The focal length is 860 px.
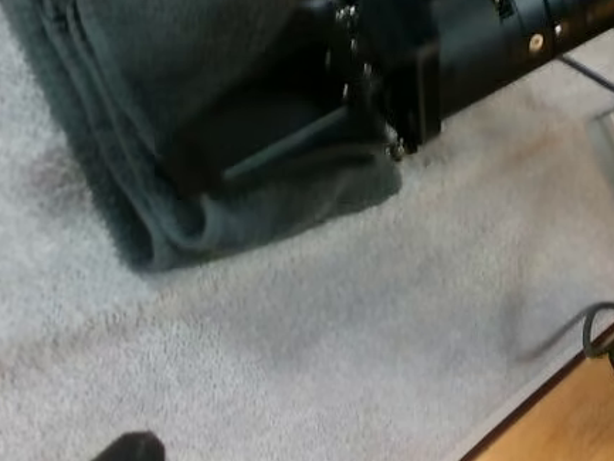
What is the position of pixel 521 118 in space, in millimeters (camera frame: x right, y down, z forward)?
(133, -70, 527)

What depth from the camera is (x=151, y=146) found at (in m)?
0.369

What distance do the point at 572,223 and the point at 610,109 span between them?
10.0cm

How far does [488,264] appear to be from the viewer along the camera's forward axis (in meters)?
0.476

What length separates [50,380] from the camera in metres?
0.328

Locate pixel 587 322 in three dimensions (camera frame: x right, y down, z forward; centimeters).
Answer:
(16.9, 5.6, 51.0)

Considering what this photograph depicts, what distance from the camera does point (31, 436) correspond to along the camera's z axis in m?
0.320

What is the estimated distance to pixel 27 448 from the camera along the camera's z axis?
318 millimetres

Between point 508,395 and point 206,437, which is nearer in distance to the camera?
point 206,437

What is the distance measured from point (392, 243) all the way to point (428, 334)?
0.050m

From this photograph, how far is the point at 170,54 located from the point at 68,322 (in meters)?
0.125

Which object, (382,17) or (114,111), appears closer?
(382,17)

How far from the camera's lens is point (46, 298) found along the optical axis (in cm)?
33.4

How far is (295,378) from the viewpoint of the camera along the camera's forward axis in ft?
1.271

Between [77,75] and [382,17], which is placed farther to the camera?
[77,75]

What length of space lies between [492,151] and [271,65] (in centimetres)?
24.5

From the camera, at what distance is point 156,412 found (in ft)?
1.141

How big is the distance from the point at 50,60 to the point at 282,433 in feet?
0.598

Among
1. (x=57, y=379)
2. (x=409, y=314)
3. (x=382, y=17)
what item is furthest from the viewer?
(x=409, y=314)

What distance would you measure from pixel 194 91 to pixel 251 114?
0.101 meters

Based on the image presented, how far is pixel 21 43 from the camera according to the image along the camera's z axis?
35.3 cm

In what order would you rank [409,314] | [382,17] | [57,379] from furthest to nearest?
[409,314], [57,379], [382,17]

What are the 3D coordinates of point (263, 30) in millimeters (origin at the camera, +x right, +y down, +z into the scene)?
(-21, -96, 417)
